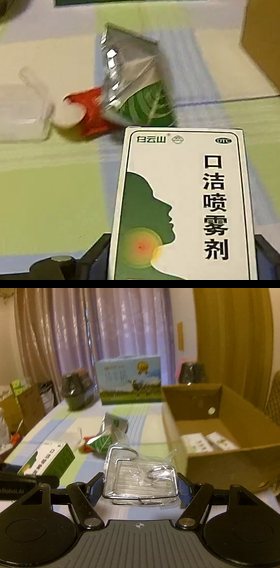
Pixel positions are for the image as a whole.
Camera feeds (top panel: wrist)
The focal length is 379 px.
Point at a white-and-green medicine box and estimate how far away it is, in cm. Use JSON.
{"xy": [182, 229], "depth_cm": 13.9}
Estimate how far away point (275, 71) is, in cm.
45.1
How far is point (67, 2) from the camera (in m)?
0.58
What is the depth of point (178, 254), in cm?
13.2
